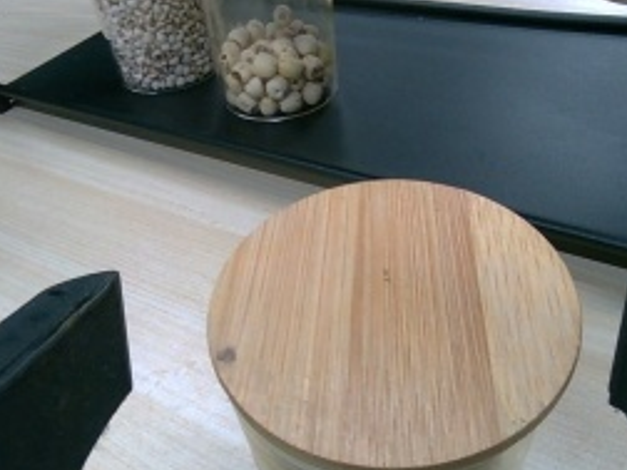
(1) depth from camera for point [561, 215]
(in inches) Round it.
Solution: 8 inches
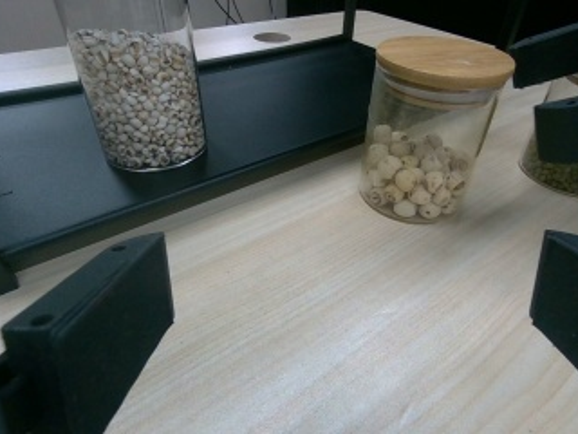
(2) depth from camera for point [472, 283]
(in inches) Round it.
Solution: 7 inches
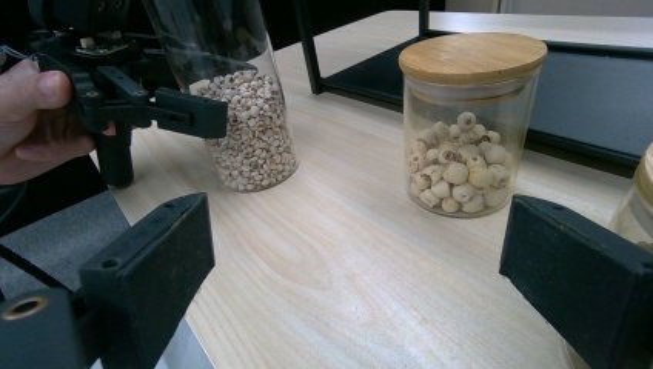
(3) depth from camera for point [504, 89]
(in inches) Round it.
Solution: 6 inches
